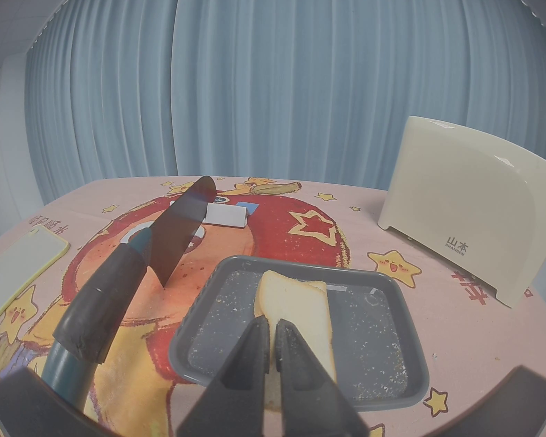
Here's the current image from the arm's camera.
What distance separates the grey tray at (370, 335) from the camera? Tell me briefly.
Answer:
Looks like 0.101 m.
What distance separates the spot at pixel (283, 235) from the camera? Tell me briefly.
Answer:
Looks like 0.218 m.
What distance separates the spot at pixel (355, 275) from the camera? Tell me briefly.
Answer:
Looks like 0.142 m.
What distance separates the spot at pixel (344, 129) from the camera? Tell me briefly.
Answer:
Looks like 0.791 m.
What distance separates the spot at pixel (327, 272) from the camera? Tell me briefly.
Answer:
Looks like 0.146 m.
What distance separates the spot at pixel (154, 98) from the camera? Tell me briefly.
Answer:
Looks like 0.799 m.
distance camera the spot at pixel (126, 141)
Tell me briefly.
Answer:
Close to 0.969 m.
